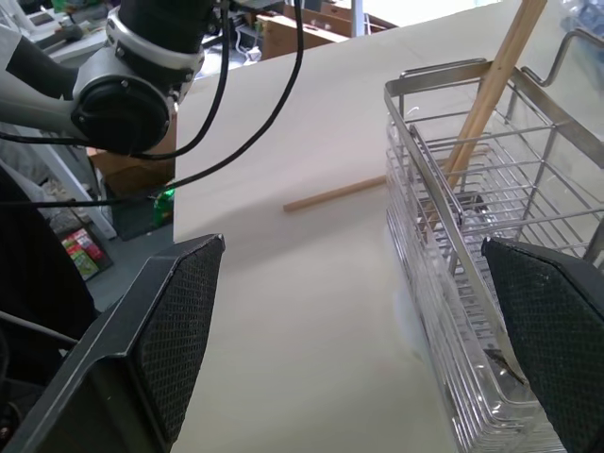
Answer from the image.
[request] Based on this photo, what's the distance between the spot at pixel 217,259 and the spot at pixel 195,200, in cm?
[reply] 35.2
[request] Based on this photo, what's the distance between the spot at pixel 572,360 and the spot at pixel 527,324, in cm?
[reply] 1.5
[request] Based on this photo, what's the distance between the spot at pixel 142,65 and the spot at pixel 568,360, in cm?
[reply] 29.4
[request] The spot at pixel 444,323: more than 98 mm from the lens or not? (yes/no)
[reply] Yes.
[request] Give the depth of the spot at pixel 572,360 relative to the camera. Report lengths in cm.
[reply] 6.7
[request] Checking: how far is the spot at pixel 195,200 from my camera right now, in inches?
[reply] 17.1
